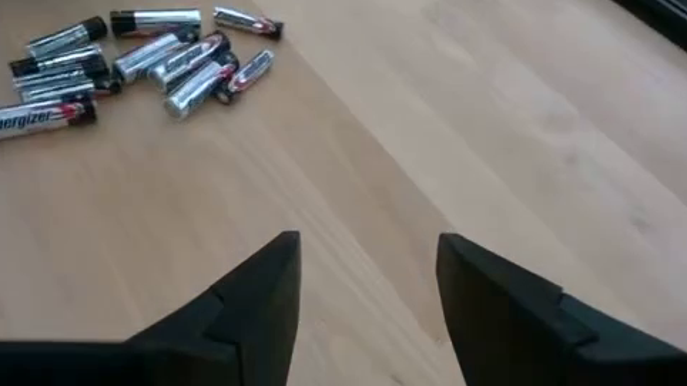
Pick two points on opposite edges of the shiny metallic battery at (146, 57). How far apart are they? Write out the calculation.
True size: about 5.1 cm
Endpoints: (114, 76), (193, 31)
Apparent size = sqrt((193 - 114)^2 + (76 - 31)^2) = 91 px
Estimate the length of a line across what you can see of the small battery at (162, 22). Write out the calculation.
True size: about 4.8 cm
Endpoints: (112, 24), (200, 21)
Apparent size = sqrt((200 - 112)^2 + (24 - 21)^2) = 88 px
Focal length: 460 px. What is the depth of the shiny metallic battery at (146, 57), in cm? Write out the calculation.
Distance = focal length * true size / apparent size = 460 * 5.1 / 91 = 25.8 cm
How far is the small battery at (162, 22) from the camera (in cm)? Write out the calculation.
Distance = focal length * true size / apparent size = 460 * 4.8 / 88 = 25.1 cm
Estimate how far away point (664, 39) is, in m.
0.385
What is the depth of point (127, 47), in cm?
26.1
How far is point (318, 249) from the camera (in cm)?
20.9
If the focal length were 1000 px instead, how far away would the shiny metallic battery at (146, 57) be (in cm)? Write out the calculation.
Distance = focal length * true size / apparent size = 1000 * 5.1 / 91 = 56.0 cm
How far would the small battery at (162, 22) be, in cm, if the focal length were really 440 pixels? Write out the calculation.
Distance = focal length * true size / apparent size = 440 * 4.8 / 88 = 24.0 cm
